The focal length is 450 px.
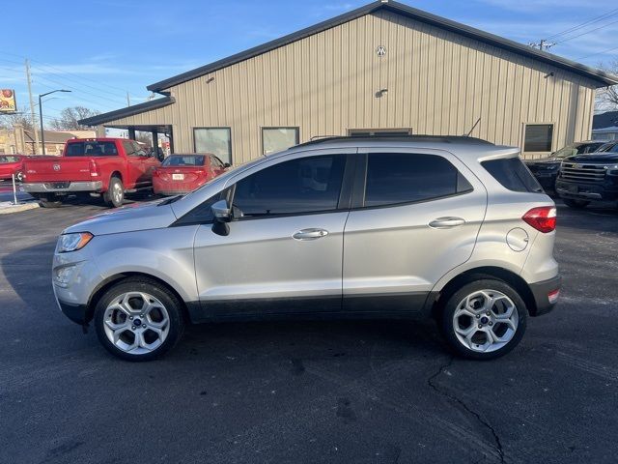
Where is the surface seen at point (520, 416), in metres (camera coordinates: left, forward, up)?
(-1.39, 2.93, -1.21)

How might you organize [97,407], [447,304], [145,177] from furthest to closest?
[145,177] > [447,304] > [97,407]

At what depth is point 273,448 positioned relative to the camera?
8.68 ft

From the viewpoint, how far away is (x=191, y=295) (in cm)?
356

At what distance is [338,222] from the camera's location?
350 cm

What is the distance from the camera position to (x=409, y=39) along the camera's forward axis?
1570cm

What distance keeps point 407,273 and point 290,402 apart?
1348mm

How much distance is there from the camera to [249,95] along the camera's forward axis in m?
16.1

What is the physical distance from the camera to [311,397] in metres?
3.17

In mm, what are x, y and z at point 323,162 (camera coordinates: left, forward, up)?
(-123, 3686, 570)

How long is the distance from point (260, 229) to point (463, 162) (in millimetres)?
1739

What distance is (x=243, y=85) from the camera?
52.9ft

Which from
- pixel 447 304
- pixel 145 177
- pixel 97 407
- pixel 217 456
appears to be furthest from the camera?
pixel 145 177

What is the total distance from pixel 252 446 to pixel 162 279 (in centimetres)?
149

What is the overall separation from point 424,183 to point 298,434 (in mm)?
2110

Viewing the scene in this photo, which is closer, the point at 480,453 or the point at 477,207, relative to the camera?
the point at 480,453

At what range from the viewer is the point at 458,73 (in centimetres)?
1563

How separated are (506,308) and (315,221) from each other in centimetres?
171

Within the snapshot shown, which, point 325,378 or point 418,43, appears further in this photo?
point 418,43

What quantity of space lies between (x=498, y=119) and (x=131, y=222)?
15.2 meters

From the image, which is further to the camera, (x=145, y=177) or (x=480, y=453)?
(x=145, y=177)

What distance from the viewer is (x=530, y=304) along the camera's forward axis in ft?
12.1

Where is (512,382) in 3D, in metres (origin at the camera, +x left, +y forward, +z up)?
(-1.52, 3.35, -1.13)
